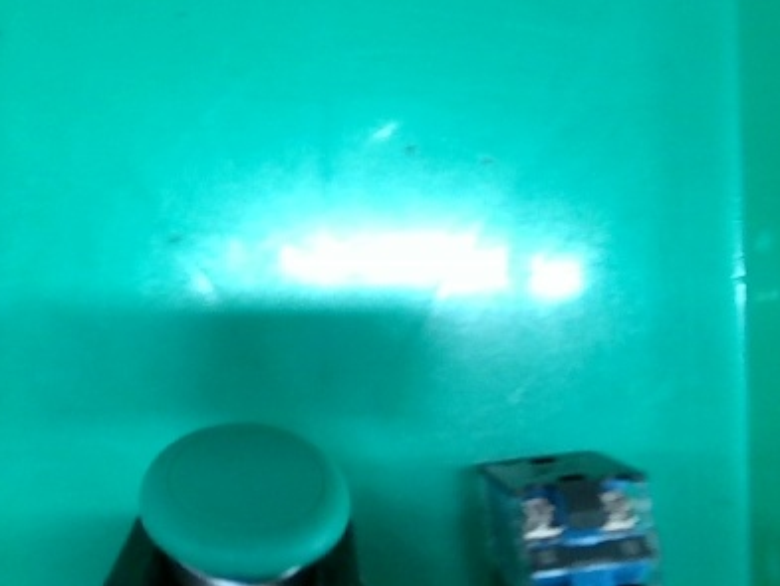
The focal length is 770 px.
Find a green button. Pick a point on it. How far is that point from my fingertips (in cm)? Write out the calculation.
Where the fingertips would meet: at (248, 567), depth ≈ 16.4 cm
Green button: at (243, 501), depth ≈ 14.5 cm
Ahead = object depth - fingertip depth = 14.5 - 16.4 = -1.9 cm
Right of the fingertips ≈ 0.0 cm
Down from the fingertips ≈ -1.9 cm
Total distance = √(ahead² + right² + down²) = √((-1.9)² + 0.0² + (-1.9)²) = 2.7 cm
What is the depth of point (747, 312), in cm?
19.3
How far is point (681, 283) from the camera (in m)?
0.194
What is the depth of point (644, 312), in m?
0.194
